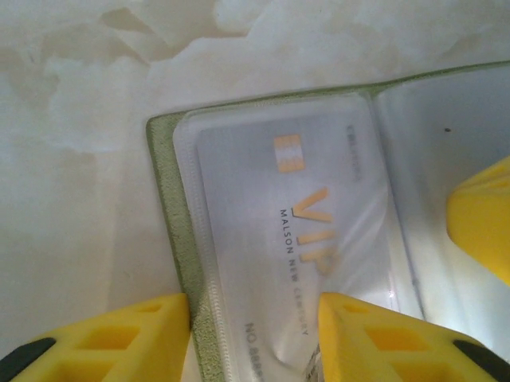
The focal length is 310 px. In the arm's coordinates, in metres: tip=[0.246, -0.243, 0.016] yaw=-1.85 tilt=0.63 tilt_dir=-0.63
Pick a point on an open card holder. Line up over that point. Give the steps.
Open card holder: pixel (186, 239)
Where the gripper would land: (250, 306)
Offset right in the picture ≈ -0.019 m
Offset up in the picture ≈ 0.020 m
Picture right, in the arm's axes = (cos(yaw), sin(yaw)) = (cos(-1.85), sin(-1.85)) = (-0.276, -0.961)
Picture up, in the arm's axes = (-sin(yaw), cos(yaw)) = (0.961, -0.276)
Move = offset right * picture right + offset up * picture up = -0.019 * (-0.276, -0.961) + 0.020 * (0.961, -0.276) = (0.024, 0.013) m
Target = tip + move = (0.246, -0.243) + (0.024, 0.013) = (0.270, -0.230) m
Distance to move = sqrt(0.024^2 + 0.013^2) = 0.027 m
Lined up before moving (within 0.02 m)? 0.027 >= 0.02, so no
